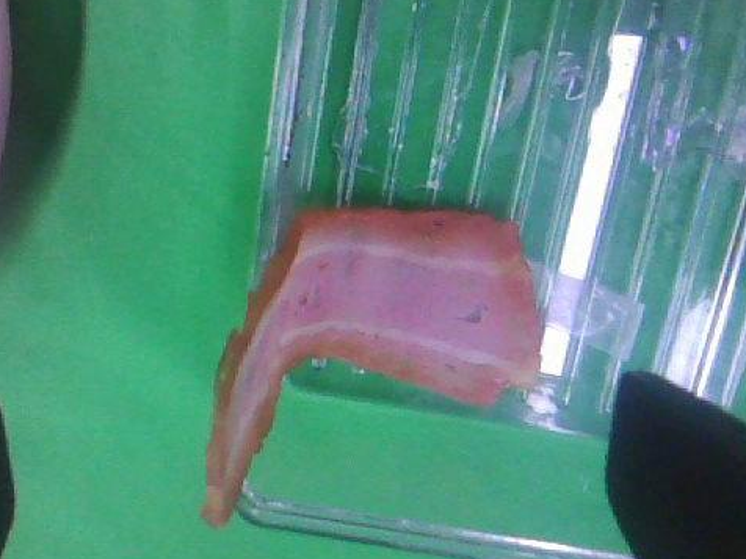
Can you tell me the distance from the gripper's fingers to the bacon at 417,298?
I estimate 87 millimeters.
